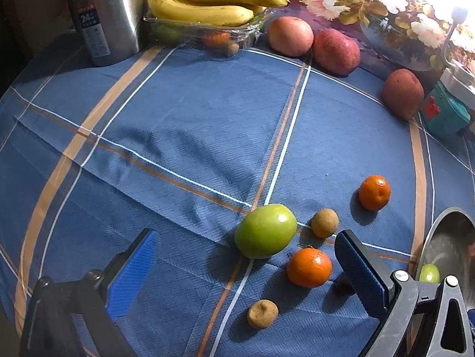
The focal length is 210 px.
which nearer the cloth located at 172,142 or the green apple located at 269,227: green apple
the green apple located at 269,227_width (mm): 50
